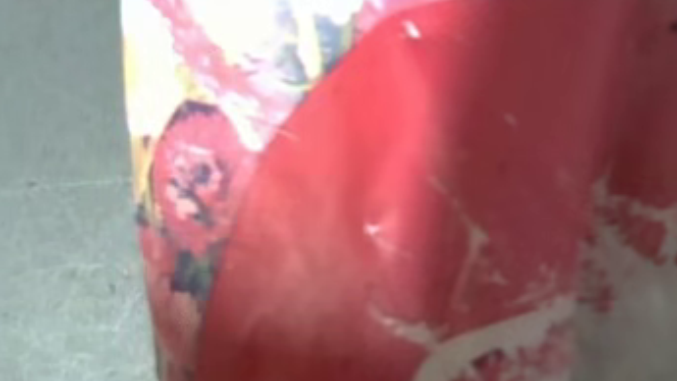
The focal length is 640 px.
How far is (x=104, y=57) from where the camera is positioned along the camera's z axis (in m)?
0.107

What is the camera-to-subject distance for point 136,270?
0.112 m

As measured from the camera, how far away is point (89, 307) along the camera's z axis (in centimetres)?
11.4

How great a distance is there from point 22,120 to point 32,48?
0.012 metres

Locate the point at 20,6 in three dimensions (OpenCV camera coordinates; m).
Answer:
(-0.052, -0.030, 0.107)

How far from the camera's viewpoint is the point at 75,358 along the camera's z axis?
0.115 m

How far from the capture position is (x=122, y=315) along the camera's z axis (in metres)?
0.113

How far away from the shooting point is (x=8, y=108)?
10.9 centimetres

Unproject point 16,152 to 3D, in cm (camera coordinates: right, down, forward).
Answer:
(-5.4, -0.6, 11.0)

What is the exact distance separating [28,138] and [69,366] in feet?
0.134

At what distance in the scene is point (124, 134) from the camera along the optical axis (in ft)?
0.357

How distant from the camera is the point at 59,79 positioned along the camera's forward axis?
108 millimetres

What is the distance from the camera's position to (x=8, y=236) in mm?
113

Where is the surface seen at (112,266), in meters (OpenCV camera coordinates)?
(-0.039, 0.013, 0.112)
